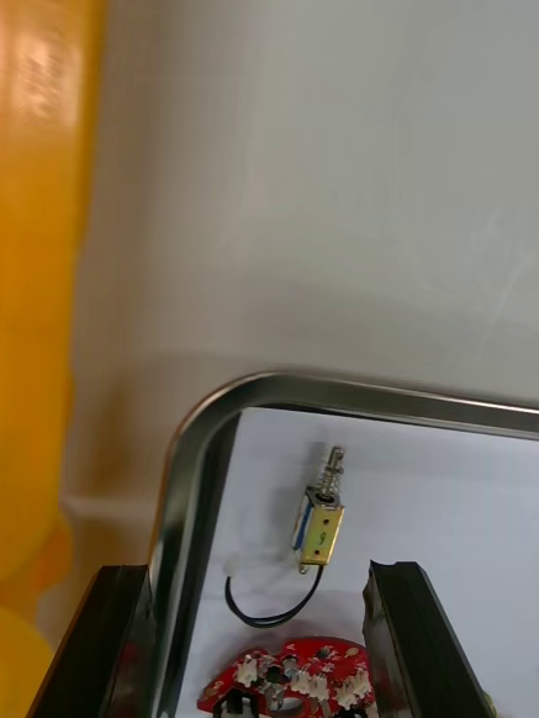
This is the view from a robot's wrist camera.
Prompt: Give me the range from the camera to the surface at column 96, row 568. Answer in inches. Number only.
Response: 8.2

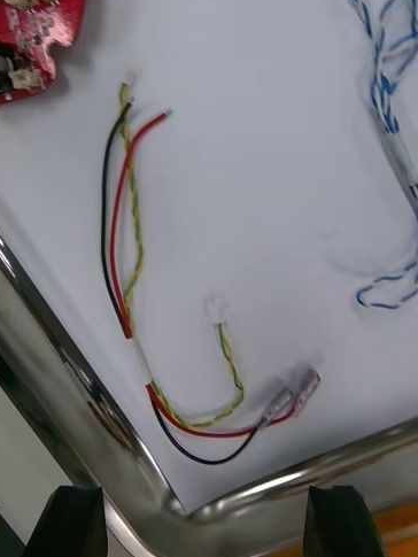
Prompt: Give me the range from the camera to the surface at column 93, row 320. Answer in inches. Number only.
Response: 8.1

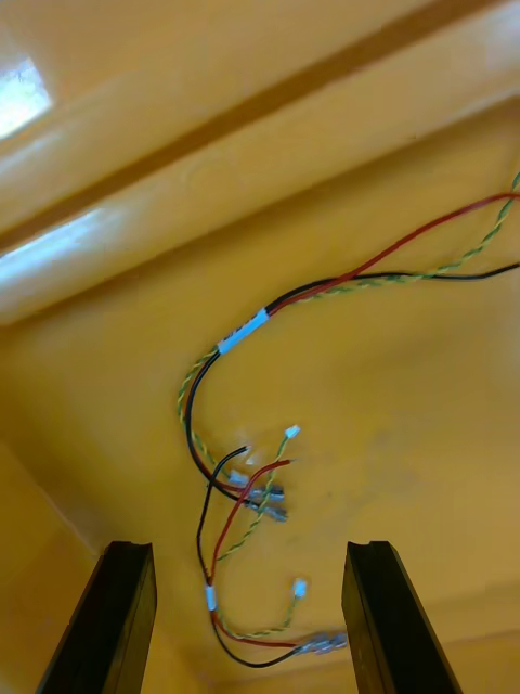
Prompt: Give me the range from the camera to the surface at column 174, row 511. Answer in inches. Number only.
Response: 8.3

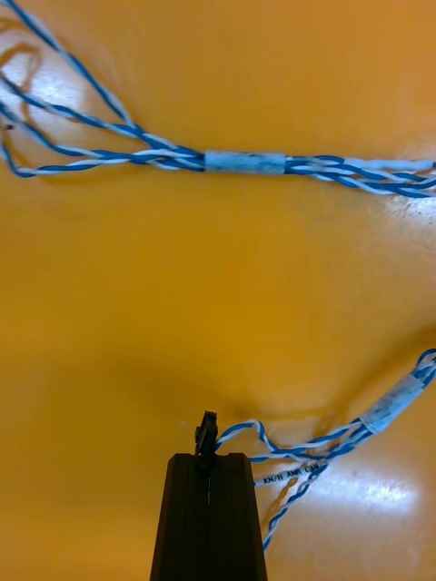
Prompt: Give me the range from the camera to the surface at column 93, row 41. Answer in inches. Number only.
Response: 3.4

